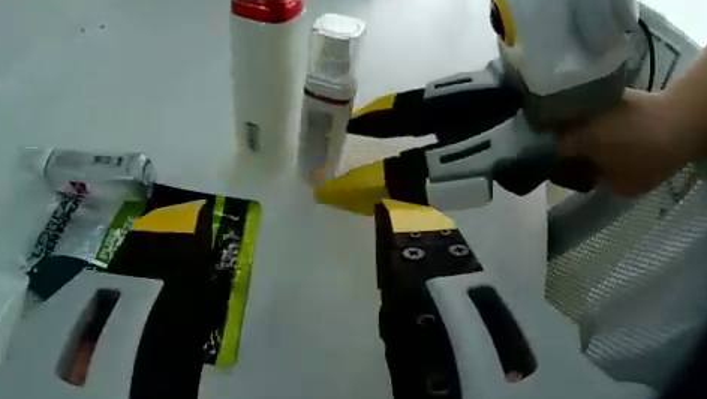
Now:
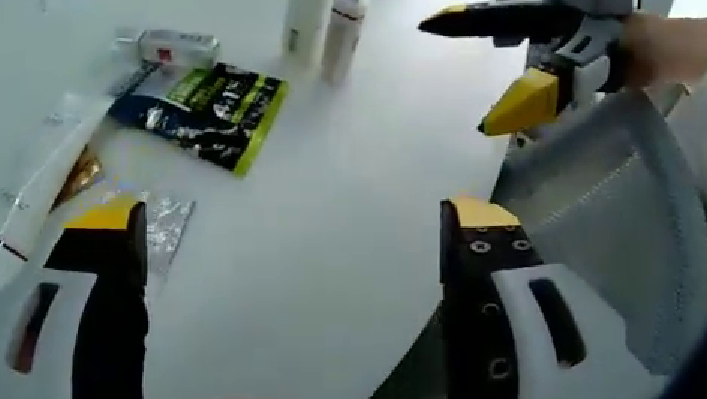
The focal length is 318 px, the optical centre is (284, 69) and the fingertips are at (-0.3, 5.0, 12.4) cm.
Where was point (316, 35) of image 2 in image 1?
[286, 126]
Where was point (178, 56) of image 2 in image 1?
[98, 188]
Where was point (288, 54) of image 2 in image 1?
[249, 154]
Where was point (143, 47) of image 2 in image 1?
[52, 178]
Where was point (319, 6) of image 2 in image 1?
[283, 85]
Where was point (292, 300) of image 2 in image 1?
out of view
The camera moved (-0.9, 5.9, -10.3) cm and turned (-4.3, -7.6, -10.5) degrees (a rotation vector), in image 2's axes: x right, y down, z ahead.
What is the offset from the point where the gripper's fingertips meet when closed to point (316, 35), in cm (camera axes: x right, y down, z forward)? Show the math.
Same point in image 1: (286, 126)
Lens distortion: small
Without the rotation = (286, 126) rotated by (4.3, 7.6, 10.5) degrees = (320, 105)
Shift in y = 105 - 35 = 70 px
Pixels from centre = 105 - 69 = 36 px
Depth = (focal length * move down - pixels from centre * move ahead) / shift = (318 * 5.9 - 36 * (-10.3)) / 70 = (1876.2 - (-370.8)) / 70 = 2247 / 70 = 32.1 cm
Right of the camera = (x - centre x) * depth / focal length = (316 - 284) * 32.1 / 318 = 3.2 cm
Down from the camera = (y - centre y) * depth / focal length = (35 - 69) * 32.1 / 318 = -3.4 cm
Offset = (right, down, depth) - fingertips = (3.2, -3.4, 32.1) - (-0.3, 5.0, 12.4) = (3.5, -8.4, 19.7) cm
Between the fingers? no
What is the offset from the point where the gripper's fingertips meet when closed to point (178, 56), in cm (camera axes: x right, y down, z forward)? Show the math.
Same point in image 1: (98, 188)
Lens distortion: too large to triangulate
Depth ~ 30.5 cm
Right of the camera ~ -10.6 cm
Down from the camera ~ -1.3 cm
Offset = (right, down, depth) - fingertips = (-10.6, -1.3, 30.5) - (-0.3, 5.0, 12.4) = (-10.3, -6.3, 18.1) cm
Between the fingers? no
